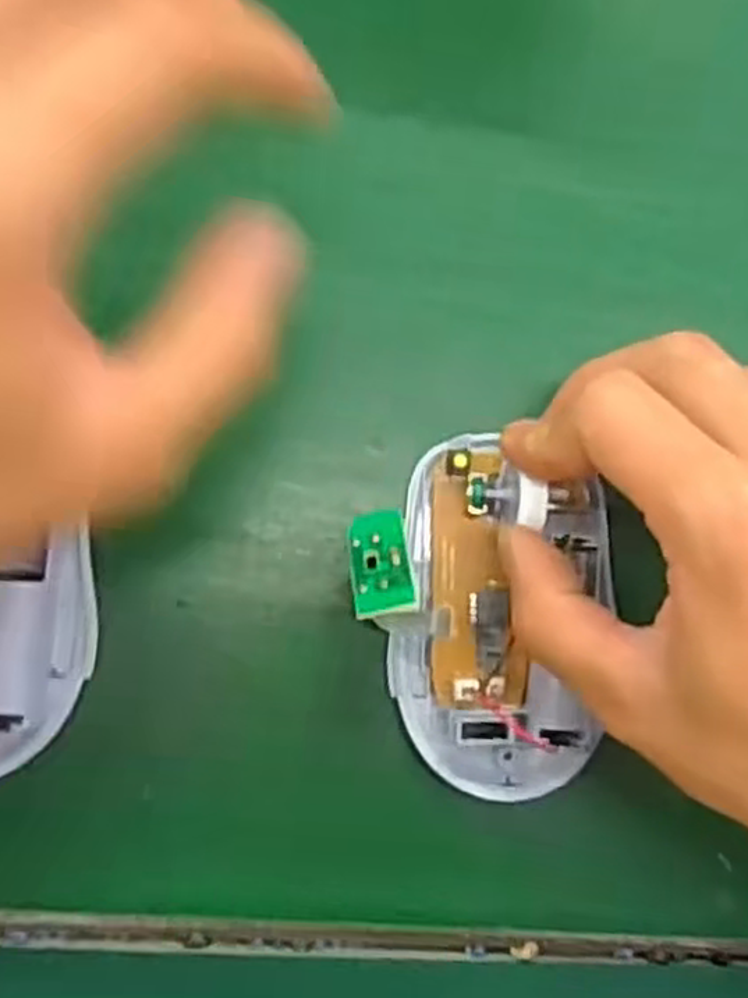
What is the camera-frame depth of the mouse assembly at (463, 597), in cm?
26.1
